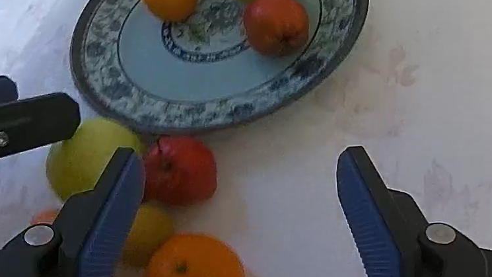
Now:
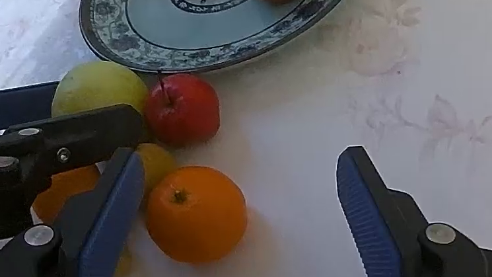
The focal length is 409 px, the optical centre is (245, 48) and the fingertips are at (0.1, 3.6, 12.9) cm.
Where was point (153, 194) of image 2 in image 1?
[153, 260]
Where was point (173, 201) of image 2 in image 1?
[173, 271]
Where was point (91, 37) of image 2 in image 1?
[83, 84]
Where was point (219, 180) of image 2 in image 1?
[217, 246]
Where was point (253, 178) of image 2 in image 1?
[250, 241]
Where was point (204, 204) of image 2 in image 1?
[202, 268]
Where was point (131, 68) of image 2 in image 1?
[127, 124]
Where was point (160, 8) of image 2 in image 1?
[153, 53]
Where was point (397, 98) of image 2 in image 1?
[394, 162]
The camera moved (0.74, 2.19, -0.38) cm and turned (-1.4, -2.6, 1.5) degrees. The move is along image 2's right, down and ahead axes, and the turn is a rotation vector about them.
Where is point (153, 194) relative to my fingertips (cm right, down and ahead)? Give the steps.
Match in image 1: (153, 260)
Lens distortion: too large to triangulate
Depth ≈ 13.4 cm
Right of the camera ≈ -3.2 cm
Down from the camera ≈ 5.1 cm
From the fingertips = (right, down, depth) - fingertips = (-3.2, 5.1, 13.4) - (0.1, 3.6, 12.9) = (-3.3, 1.5, 0.5) cm
Would closing now pinch that exact spot? maybe
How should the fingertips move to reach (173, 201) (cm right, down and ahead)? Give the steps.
Match in image 1: (173, 271)
Lens distortion: too large to triangulate
Depth ≈ 12.7 cm
Right of the camera ≈ -2.4 cm
Down from the camera ≈ 5.1 cm
From the fingertips = (right, down, depth) - fingertips = (-2.4, 5.1, 12.7) - (0.1, 3.6, 12.9) = (-2.5, 1.5, -0.2) cm
Would closing now pinch that exact spot? maybe
